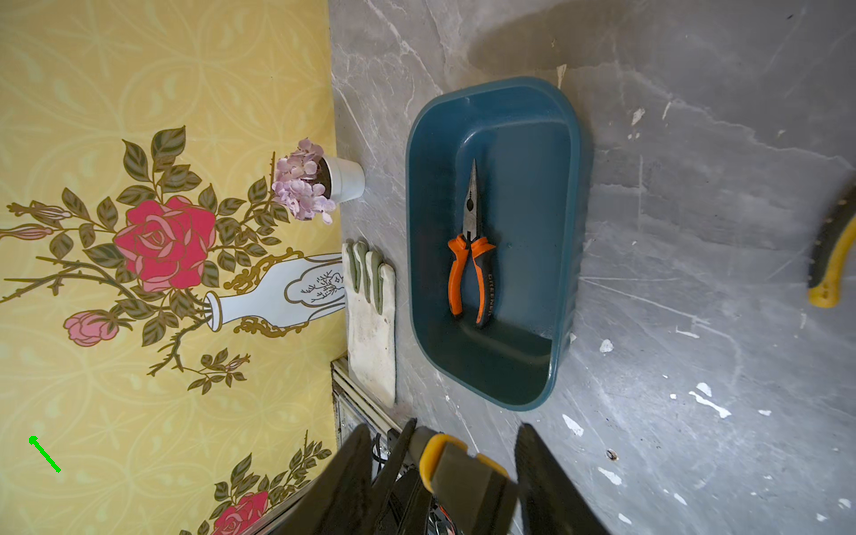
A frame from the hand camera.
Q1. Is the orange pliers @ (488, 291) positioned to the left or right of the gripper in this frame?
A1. I'd say right.

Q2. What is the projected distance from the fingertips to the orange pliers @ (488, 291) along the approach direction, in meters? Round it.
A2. 0.21 m more.

